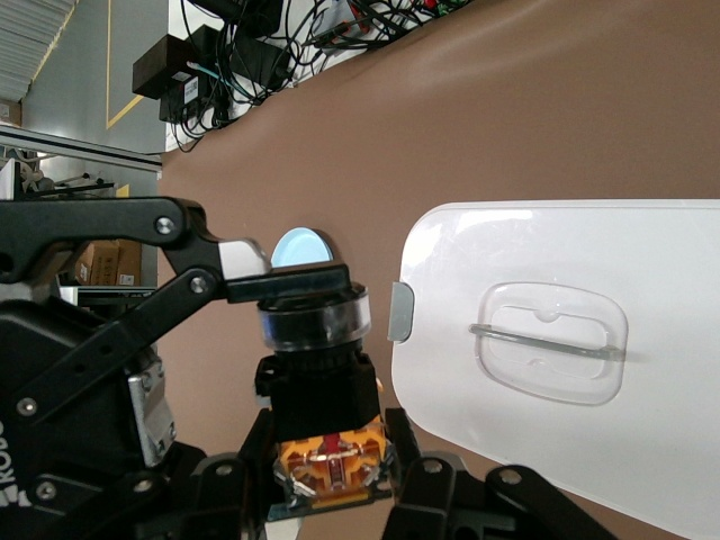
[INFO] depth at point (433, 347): 43.9cm
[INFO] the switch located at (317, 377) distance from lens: 13.2cm
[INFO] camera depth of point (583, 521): 9.3cm
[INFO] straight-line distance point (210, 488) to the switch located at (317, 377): 4.1cm
